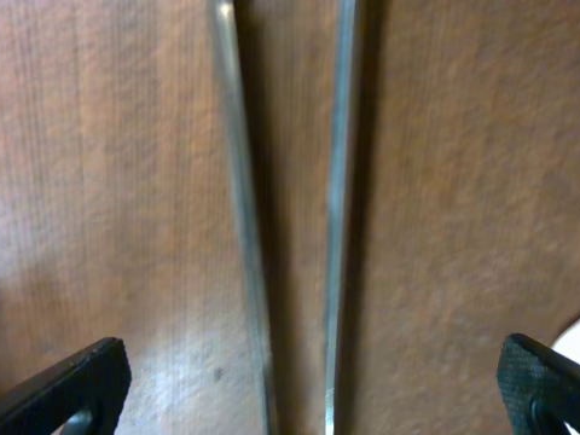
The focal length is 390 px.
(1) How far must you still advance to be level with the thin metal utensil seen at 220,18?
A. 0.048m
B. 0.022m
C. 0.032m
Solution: A. 0.048m
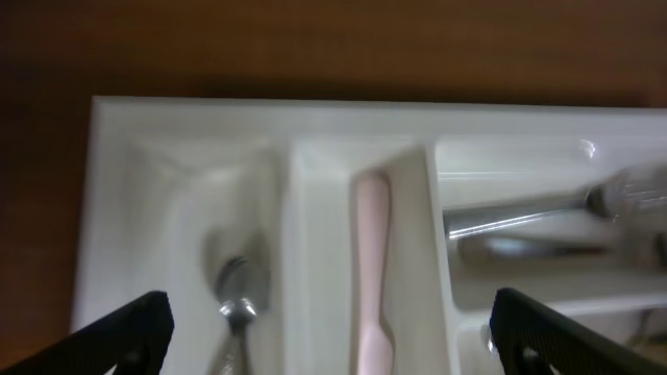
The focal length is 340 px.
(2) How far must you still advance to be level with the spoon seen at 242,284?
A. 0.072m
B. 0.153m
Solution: A. 0.072m
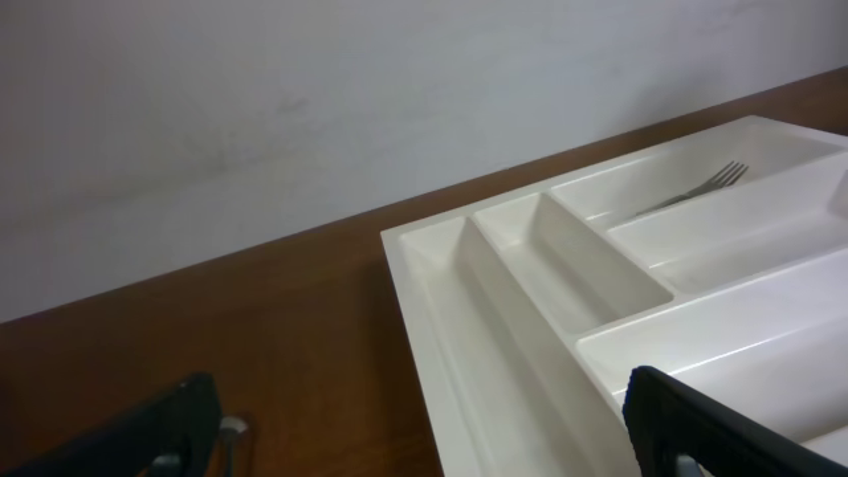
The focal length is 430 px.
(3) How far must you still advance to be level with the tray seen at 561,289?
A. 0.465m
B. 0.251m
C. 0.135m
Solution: B. 0.251m
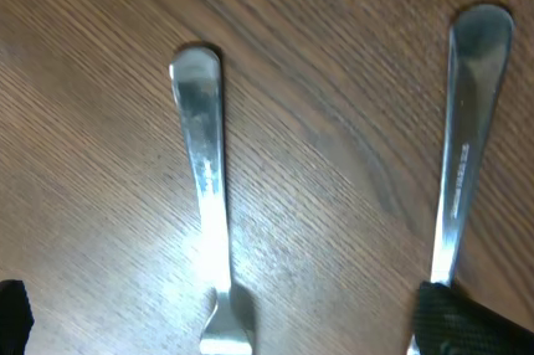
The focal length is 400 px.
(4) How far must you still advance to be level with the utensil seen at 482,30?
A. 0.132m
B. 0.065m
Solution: B. 0.065m
